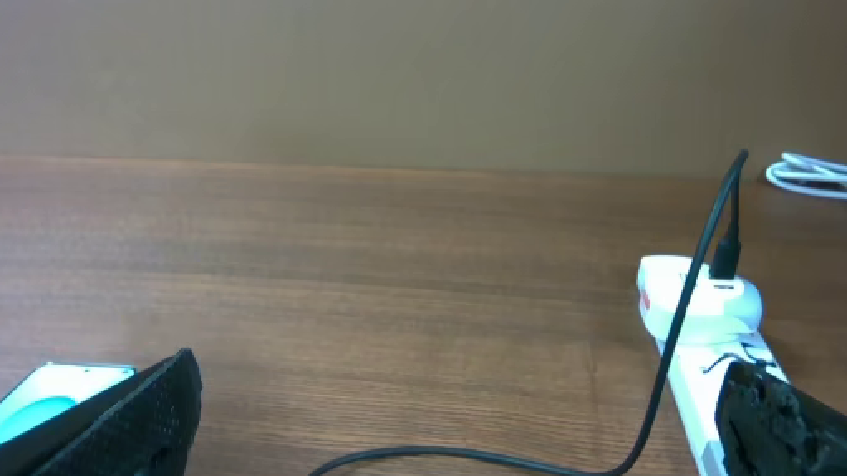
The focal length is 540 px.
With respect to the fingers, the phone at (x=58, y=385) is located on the left.
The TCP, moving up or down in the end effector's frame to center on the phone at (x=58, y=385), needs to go 0.17 m down.
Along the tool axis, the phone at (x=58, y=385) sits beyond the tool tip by 0.17 m.
